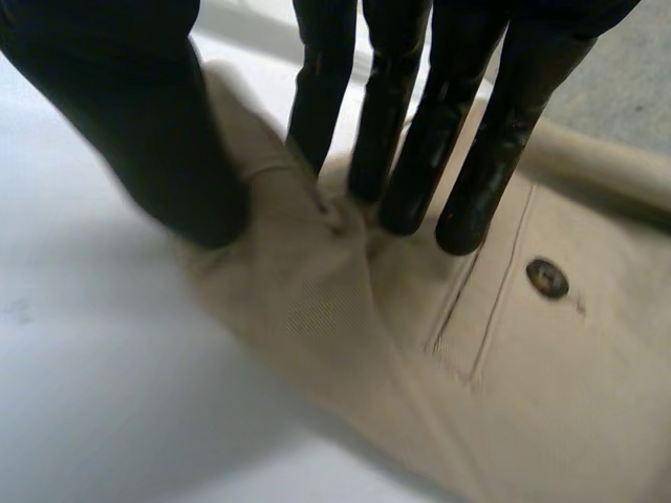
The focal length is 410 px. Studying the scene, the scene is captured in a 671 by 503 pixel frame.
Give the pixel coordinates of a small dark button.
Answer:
(546,278)

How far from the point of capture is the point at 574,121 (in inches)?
26.79

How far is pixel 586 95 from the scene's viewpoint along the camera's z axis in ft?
2.181

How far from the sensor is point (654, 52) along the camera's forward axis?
59.4 centimetres

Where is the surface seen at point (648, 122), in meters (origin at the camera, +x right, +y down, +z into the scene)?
(0.464, -0.185, 0.599)

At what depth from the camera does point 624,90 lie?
623mm

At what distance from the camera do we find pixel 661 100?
58.7cm

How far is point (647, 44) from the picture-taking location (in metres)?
0.601

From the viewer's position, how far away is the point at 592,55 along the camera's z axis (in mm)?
660

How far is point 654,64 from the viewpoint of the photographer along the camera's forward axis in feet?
1.948
